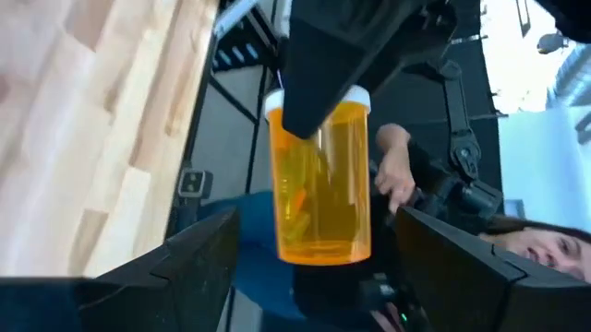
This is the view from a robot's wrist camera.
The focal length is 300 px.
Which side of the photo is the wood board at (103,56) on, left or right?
left

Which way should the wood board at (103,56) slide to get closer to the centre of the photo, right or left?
right

